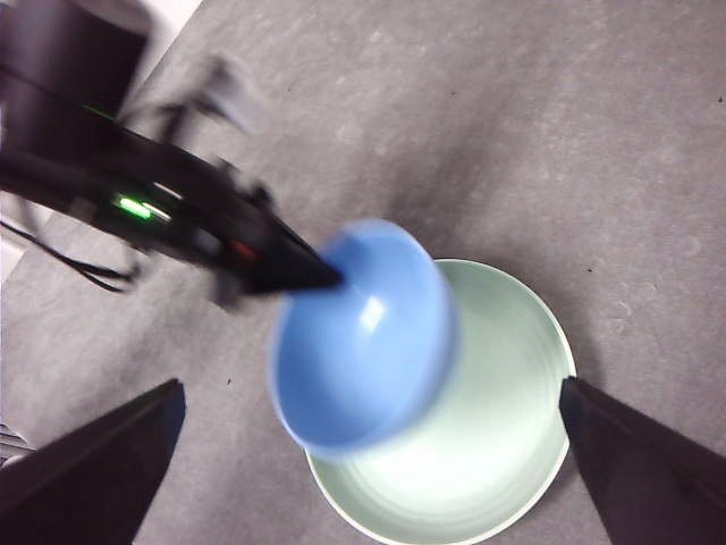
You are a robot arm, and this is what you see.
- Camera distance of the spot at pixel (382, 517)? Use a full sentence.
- The spot at pixel (382, 517) is at a depth of 35.2 cm.
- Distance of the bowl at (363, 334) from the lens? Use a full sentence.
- Along the camera's viewing axis, the bowl at (363, 334) is 34.1 cm out.
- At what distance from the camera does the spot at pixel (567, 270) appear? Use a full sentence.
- The estimated depth of the spot at pixel (567, 270) from the camera is 37.5 cm.
